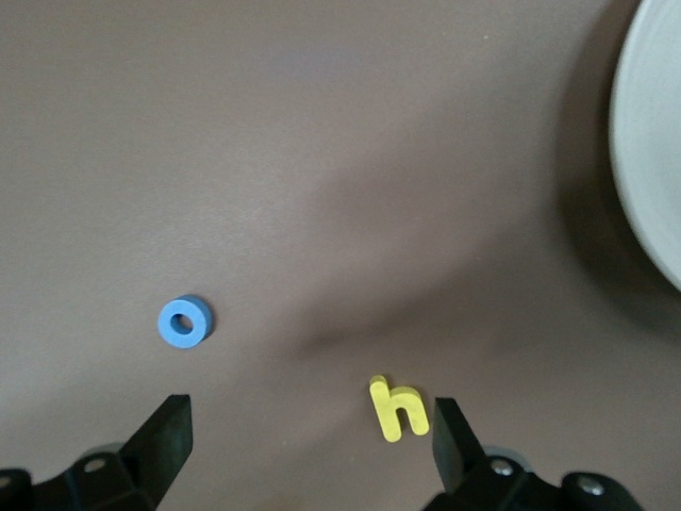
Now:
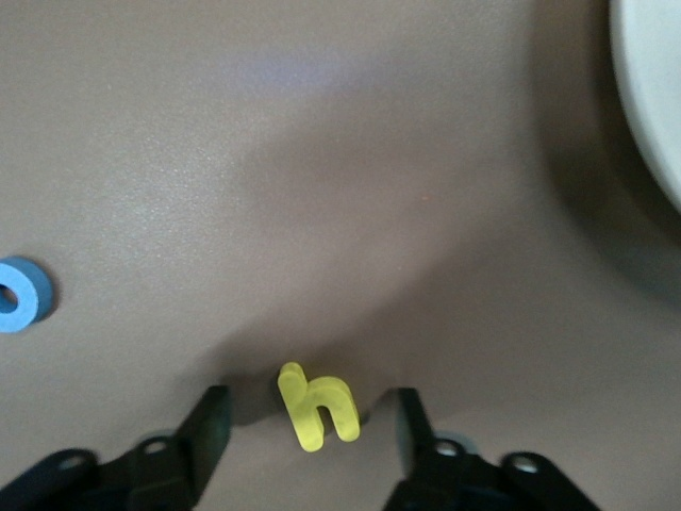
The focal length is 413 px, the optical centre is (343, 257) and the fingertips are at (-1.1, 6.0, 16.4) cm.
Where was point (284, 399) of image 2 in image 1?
[374, 401]
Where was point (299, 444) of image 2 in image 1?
[383, 436]
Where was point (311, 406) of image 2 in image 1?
[393, 407]
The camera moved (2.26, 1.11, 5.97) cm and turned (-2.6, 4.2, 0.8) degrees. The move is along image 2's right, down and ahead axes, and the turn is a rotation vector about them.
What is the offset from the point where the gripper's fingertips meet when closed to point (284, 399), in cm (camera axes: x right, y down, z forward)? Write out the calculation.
Match in image 1: (374, 401)
Lens distortion: small
Without the rotation = (374, 401) rotated by (2.6, -4.2, -0.8) degrees = (345, 380)
Disparity in x = 345 - 284 = 61 px
Pixels from centre = 345 - 343 = 2 px
Depth = (focal length * move right - pixels from centre * move ahead) / disparity = (413 * 2.26 - 2 * 5.97) / 61 = (933.38 - 11.94) / 61 = 921.44 / 61 = 15.1 cm
Right of the camera = (x - centre x) * depth / focal length = (284 - 343) * 15.1 / 413 = -2.2 cm
Down from the camera = (y - centre y) * depth / focal length = (399 - 257) * 15.1 / 413 = 5.2 cm
From the fingertips = (right, down, depth) - fingertips = (-2.2, 5.2, 15.1) - (-1.1, 6.0, 16.4) = (-1.1, -0.8, -1.3) cm
Between the fingers? yes
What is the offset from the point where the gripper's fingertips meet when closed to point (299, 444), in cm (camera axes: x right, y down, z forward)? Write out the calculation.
Match in image 1: (383, 436)
Lens distortion: small
Without the rotation = (383, 436) rotated by (2.6, -4.2, -0.8) degrees = (354, 413)
Disparity in x = 354 - 299 = 55 px
Pixels from centre = 354 - 343 = 11 px
Depth = (focal length * move right - pixels from centre * move ahead) / disparity = (413 * 2.26 - 11 * 5.97) / 55 = (933.38 - 65.67) / 55 = 867.71 / 55 = 15.8 cm
Right of the camera = (x - centre x) * depth / focal length = (299 - 343) * 15.8 / 413 = -1.7 cm
Down from the camera = (y - centre y) * depth / focal length = (444 - 257) * 15.8 / 413 = 7.2 cm
From the fingertips = (right, down, depth) - fingertips = (-1.7, 7.2, 15.8) - (-1.1, 6.0, 16.4) = (-0.6, 1.2, -0.6) cm
Between the fingers? maybe
